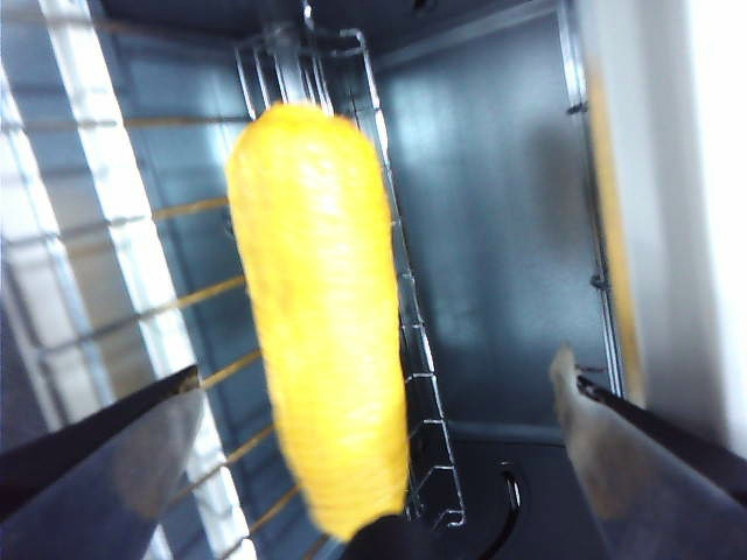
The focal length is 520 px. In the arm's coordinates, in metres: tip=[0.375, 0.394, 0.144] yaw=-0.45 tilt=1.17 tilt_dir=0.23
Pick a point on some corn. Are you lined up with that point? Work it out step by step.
Corn: pixel (321, 328)
Spot straight below the gripper: (382, 379)
Offset right in the image ≈ -0.015 m
Offset up in the image ≈ 0.011 m
Image right, in the arm's axes = (cos(yaw), sin(yaw)) = (cos(-0.45), sin(-0.45)) = (0.900, -0.435)
Image up, in the arm's axes = (-sin(yaw), cos(yaw)) = (0.435, 0.900)
Move = offset right · image right + offset up · image up = -0.015 · (0.900, -0.435) + 0.011 · (0.435, 0.900) = (-0.009, 0.016) m
New position = tip + move = (0.375, 0.394) + (-0.009, 0.016) = (0.366, 0.410) m
Distance to move = √((-0.009)² + 0.016²) = 0.018 m
Lined up (within 0.02 m)? 0.018 < 0.02, so yes
